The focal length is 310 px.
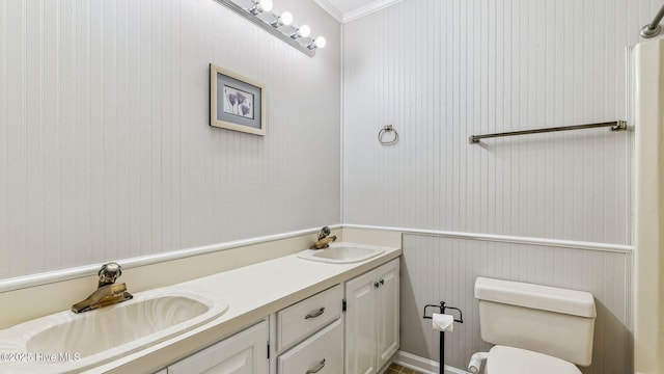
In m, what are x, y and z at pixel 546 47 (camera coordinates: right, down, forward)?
(1.18, -0.77, 1.67)

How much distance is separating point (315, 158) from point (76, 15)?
55.3 inches

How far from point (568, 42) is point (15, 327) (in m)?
2.60

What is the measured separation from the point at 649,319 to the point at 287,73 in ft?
7.09

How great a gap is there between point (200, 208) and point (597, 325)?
2.06m

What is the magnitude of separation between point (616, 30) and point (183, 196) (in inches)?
88.3

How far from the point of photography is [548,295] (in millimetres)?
1514

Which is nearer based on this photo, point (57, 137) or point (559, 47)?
point (57, 137)

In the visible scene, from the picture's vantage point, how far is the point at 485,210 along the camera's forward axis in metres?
1.85

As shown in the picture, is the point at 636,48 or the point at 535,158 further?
the point at 535,158

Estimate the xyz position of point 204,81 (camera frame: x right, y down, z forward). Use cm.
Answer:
(-61, -50, 146)

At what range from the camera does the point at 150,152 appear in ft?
4.15

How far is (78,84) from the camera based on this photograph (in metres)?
1.08

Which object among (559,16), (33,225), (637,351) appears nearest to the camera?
(33,225)

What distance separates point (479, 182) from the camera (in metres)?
1.87

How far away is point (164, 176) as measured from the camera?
1.31m

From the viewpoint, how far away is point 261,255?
5.65 feet

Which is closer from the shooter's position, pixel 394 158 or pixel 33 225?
pixel 33 225

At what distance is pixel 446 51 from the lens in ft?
6.50

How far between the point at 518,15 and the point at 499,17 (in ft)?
0.32

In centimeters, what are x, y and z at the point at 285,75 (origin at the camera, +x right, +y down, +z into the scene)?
(-29, -70, 192)

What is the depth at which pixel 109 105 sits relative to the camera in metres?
1.15

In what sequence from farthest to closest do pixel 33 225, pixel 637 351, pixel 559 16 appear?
1. pixel 559 16
2. pixel 637 351
3. pixel 33 225
